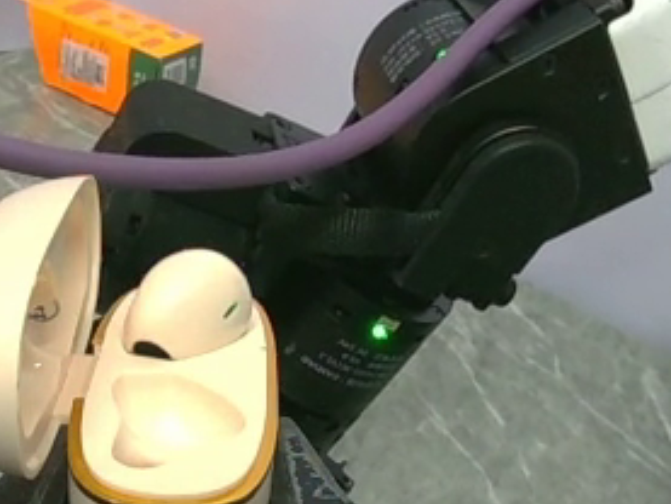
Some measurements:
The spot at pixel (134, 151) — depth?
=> 258 millimeters
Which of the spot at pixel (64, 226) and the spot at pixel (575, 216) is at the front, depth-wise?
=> the spot at pixel (64, 226)
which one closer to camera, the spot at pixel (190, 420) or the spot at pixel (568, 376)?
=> the spot at pixel (190, 420)
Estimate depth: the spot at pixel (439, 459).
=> 563 millimeters
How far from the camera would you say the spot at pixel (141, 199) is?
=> 258 millimeters
